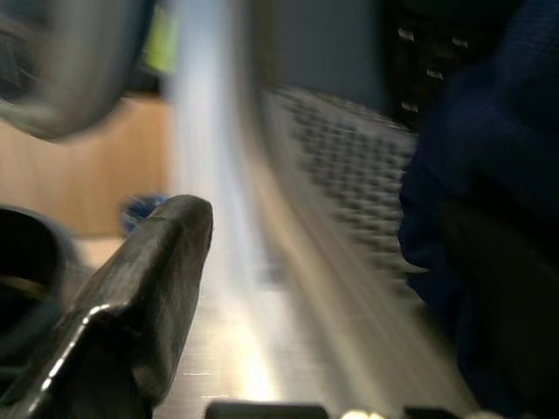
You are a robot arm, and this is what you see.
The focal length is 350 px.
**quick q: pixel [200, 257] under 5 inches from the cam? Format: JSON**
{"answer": true}

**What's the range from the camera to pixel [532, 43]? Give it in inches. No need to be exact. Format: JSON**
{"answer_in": 3}

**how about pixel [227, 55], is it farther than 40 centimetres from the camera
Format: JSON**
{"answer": false}

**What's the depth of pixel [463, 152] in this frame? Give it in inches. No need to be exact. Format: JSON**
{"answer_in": 3}

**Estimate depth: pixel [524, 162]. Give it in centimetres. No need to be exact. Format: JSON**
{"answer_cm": 7}

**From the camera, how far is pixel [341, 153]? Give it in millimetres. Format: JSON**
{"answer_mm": 201}

